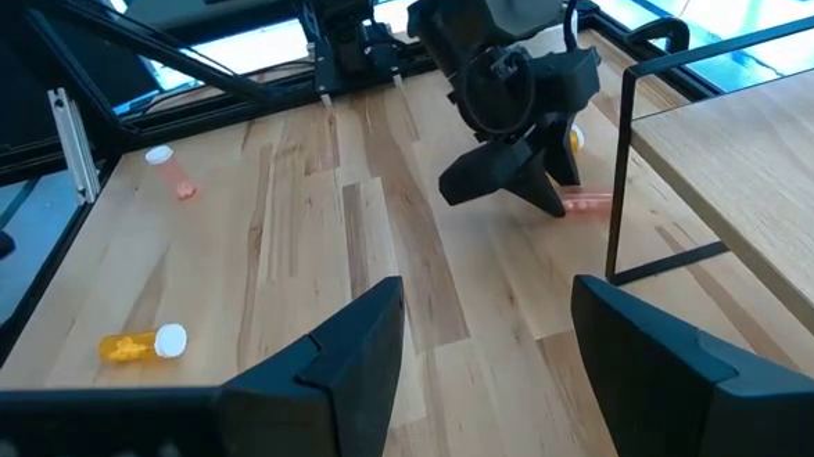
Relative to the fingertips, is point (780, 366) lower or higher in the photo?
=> lower
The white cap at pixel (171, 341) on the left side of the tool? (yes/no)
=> yes
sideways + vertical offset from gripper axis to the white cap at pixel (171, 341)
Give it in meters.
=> left: 0.242; down: 0.169
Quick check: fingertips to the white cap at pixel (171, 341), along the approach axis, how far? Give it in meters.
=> 0.209
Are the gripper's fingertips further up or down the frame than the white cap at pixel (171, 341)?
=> up
